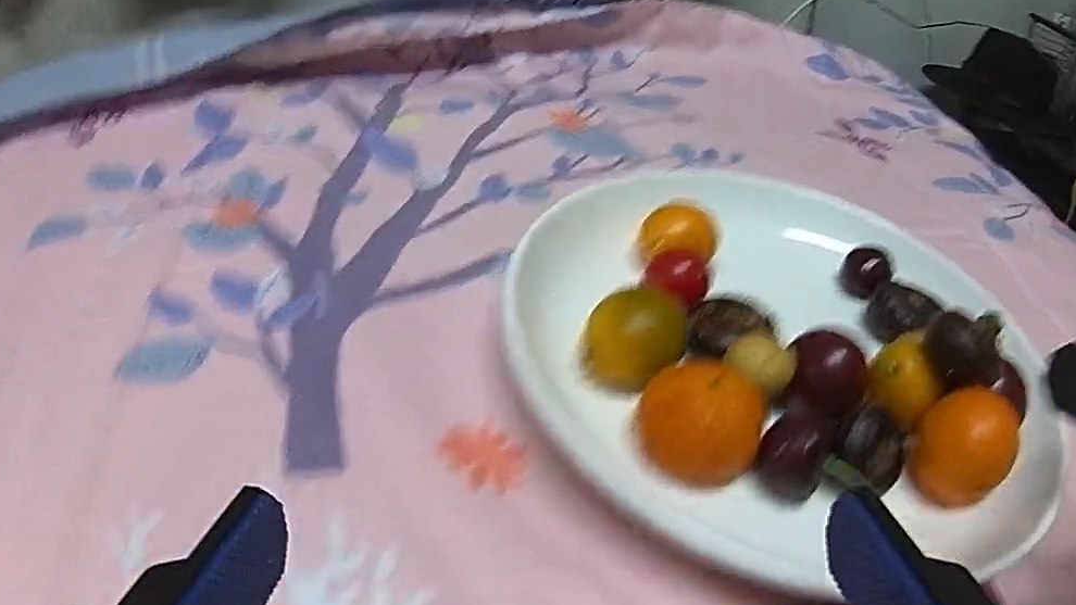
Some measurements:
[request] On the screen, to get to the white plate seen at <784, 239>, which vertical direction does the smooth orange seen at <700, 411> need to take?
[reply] up
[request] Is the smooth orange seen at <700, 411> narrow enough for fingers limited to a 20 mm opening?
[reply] no
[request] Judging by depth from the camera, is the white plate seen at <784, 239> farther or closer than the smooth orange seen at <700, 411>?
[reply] farther
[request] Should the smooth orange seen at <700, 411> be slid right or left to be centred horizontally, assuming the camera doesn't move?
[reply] left
